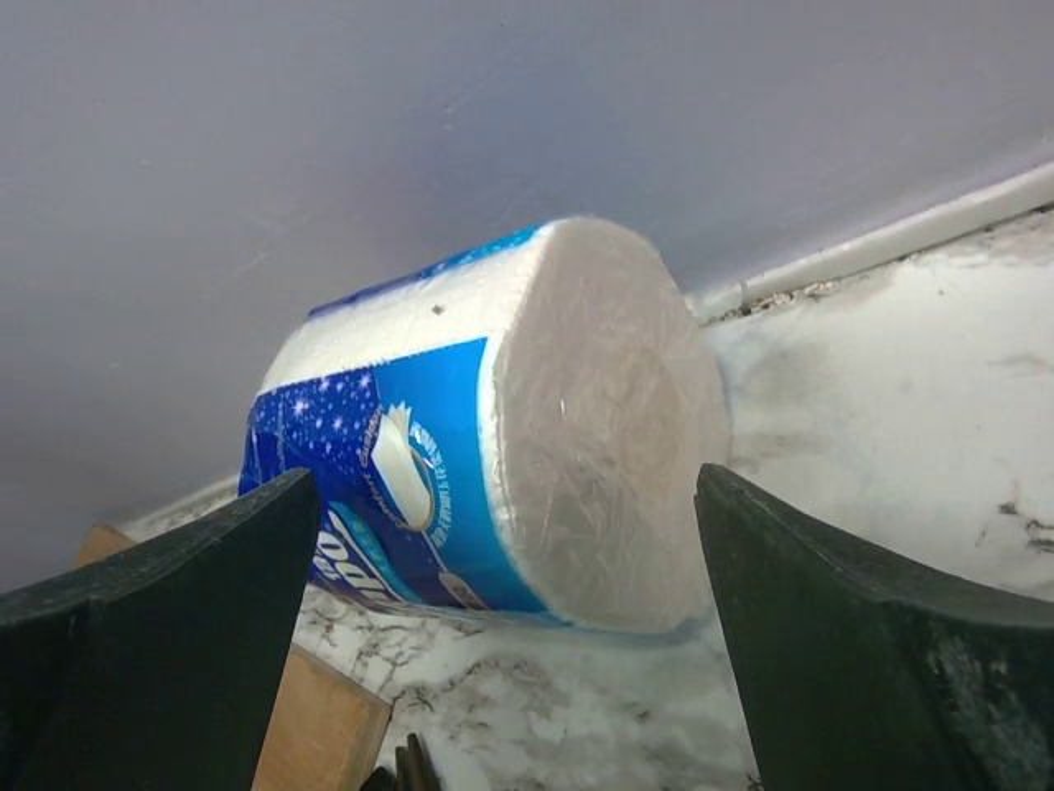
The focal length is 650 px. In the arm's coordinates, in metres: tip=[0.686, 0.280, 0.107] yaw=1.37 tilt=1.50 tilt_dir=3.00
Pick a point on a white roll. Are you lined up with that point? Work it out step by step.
White roll: pixel (503, 412)
Spot straight below the gripper: (504, 484)
Gap right in the image ≈ 0.018 m
Gap up in the image ≈ 0.001 m
Image right, in the arm's axes = (cos(yaw), sin(yaw)) = (cos(1.37), sin(1.37)) = (0.199, 0.980)
Image up, in the arm's axes = (-sin(yaw), cos(yaw)) = (-0.980, 0.199)
Move = gap right × image right + gap up × image up = 0.018 × (0.199, 0.980) + 0.001 × (-0.980, 0.199) = (0.003, 0.018) m
New position = tip + move = (0.686, 0.280) + (0.003, 0.018) = (0.689, 0.298) m
Length of the move = √(0.003² + 0.018²) = 0.018 m
Lined up (within 0.02 m)? 0.018 < 0.02, so yes
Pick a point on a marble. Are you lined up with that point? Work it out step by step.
Marble: pixel (891, 391)
Spot straight below the gripper: (504, 484)
Gap right in the image ≈ 0.073 m
Gap up in the image ≈ 0.035 m
Image right, in the arm's axes = (cos(yaw), sin(yaw)) = (cos(1.37), sin(1.37)) = (0.199, 0.980)
Image up, in the arm's axes = (-sin(yaw), cos(yaw)) = (-0.980, 0.199)
Move = gap right × image right + gap up × image up = 0.073 × (0.199, 0.980) + 0.035 × (-0.980, 0.199) = (-0.020, 0.079) m
New position = tip + move = (0.686, 0.280) + (-0.020, 0.079) = (0.666, 0.359) m
Length of the move = √((-0.020)² + 0.079²) = 0.081 m
Lined up (within 0.02 m)? 0.081 ≥ 0.02, so no
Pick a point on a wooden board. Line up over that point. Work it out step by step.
Wooden board: pixel (326, 724)
Spot straight below the gripper: (504, 484)
Gap right in the image ≈ -0.157 m
Gap up in the image ≈ -0.029 m
Image right, in the arm's axes = (cos(yaw), sin(yaw)) = (cos(1.37), sin(1.37)) = (0.199, 0.980)
Image up, in the arm's axes = (-sin(yaw), cos(yaw)) = (-0.980, 0.199)
Move = gap right × image right + gap up × image up = -0.157 × (0.199, 0.980) + (-0.029) × (-0.980, 0.199) = (-0.003, -0.160) m
New position = tip + move = (0.686, 0.280) + (-0.003, -0.160) = (0.683, 0.120) m
Length of the move = √((-0.003)² + (-0.160)²) = 0.160 m
Lined up to begin with (within 0.02 m)? 0.160 ≥ 0.02, so no
